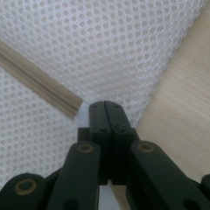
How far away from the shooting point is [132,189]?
6.7cm

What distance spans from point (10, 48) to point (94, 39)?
0.156 ft

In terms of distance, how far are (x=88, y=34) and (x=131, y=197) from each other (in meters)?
0.09

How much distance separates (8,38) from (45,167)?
0.07m

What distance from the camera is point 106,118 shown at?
3.14 inches

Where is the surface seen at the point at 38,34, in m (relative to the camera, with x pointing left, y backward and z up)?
(0.037, -0.101, 0.039)

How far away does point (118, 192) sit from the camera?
3.59 inches

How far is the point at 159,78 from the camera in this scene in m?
0.11

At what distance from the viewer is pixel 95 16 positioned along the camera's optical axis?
0.11m

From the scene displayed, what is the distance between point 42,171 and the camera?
3.62 inches

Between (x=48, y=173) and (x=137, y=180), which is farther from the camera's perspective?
(x=48, y=173)

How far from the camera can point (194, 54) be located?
11.4cm

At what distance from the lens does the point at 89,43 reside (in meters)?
0.11

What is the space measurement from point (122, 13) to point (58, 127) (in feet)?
0.25

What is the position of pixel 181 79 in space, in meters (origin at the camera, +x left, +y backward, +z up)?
(-0.043, -0.113, 0.015)

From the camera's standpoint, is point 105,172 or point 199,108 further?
point 199,108
